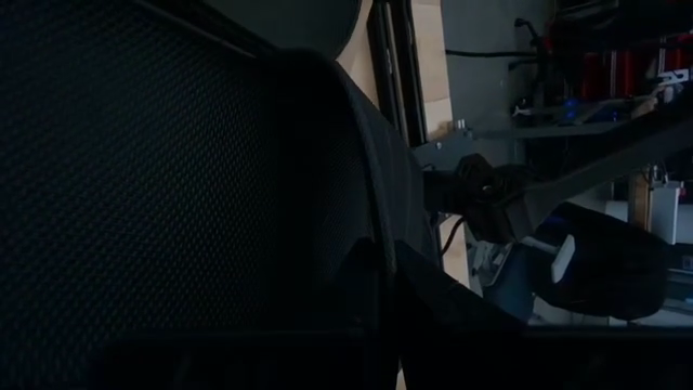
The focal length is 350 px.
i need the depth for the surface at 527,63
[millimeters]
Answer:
3107 millimeters.
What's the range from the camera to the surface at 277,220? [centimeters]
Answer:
14.2 centimeters.
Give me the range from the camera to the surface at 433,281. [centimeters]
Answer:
7.6 centimeters.
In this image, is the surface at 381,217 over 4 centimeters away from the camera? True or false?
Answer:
True.
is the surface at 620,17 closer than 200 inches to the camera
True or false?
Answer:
True.
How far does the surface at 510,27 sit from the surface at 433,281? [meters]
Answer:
3.312 meters.
